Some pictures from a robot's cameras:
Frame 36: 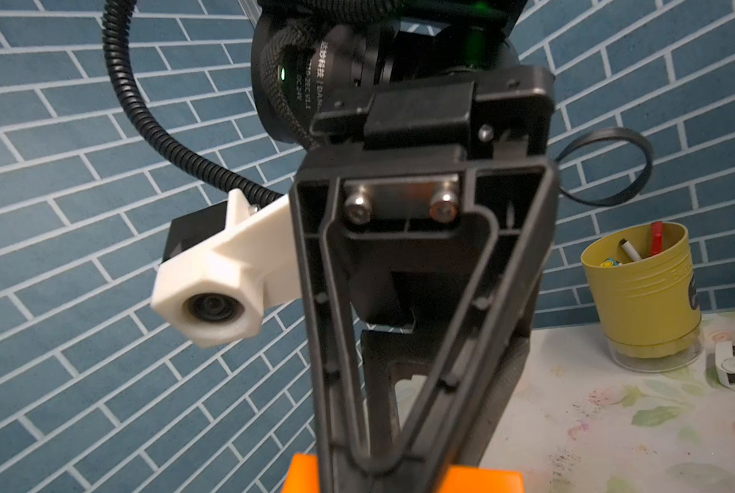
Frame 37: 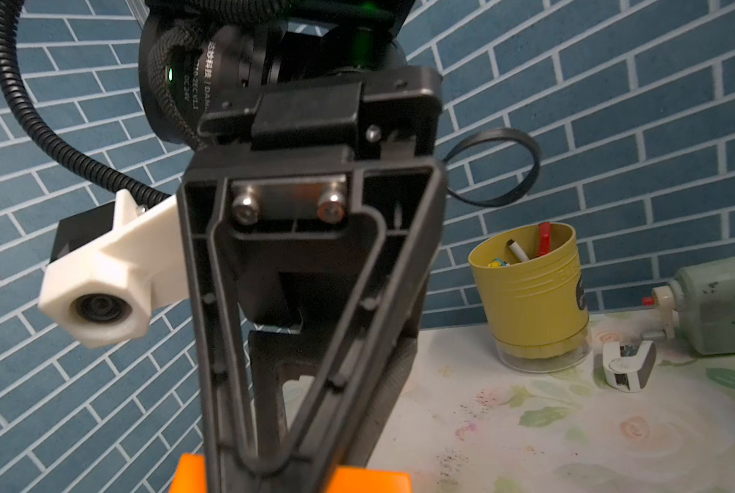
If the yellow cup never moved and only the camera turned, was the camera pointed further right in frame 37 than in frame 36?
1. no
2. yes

2.

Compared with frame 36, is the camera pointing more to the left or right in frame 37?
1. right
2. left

1.

